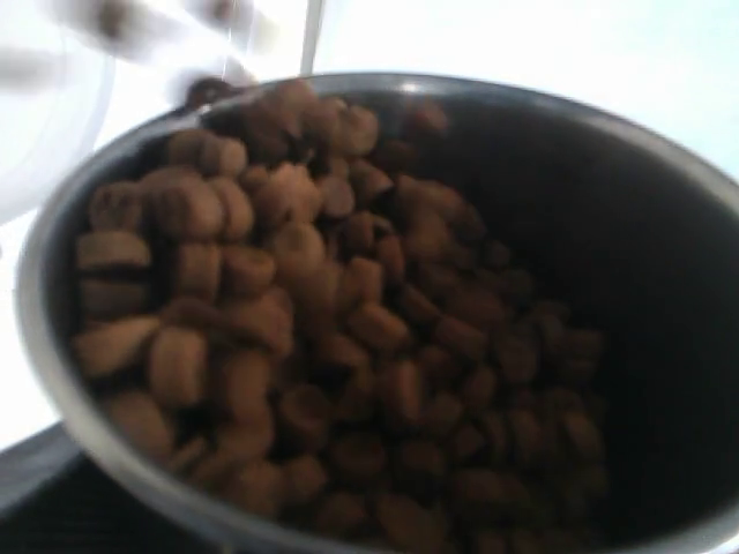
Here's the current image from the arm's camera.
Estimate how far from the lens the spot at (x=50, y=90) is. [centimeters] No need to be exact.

29 cm or so.

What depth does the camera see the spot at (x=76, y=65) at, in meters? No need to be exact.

The spot at (x=76, y=65) sits about 0.30 m away.

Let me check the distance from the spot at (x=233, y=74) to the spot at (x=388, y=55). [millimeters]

Around 133 mm, point to point.

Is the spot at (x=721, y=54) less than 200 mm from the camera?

No.

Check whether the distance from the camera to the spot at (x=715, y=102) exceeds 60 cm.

No.

